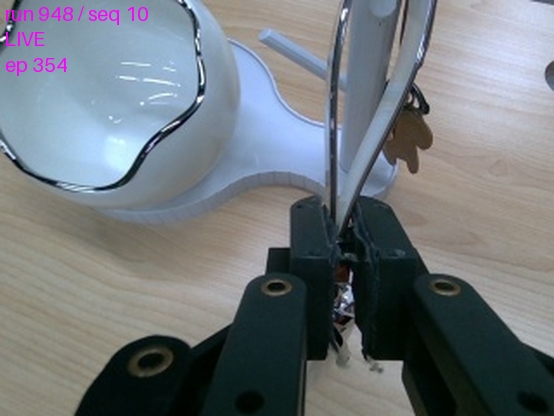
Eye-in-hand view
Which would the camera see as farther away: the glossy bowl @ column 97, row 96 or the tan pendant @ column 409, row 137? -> The glossy bowl
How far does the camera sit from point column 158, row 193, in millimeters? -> 204 millimeters
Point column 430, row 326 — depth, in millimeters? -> 64 millimeters
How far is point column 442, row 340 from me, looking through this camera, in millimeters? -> 59 millimeters
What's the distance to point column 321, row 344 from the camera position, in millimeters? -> 80 millimeters
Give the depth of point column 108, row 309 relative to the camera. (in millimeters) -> 237 millimeters
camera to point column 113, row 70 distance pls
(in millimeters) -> 252 millimeters
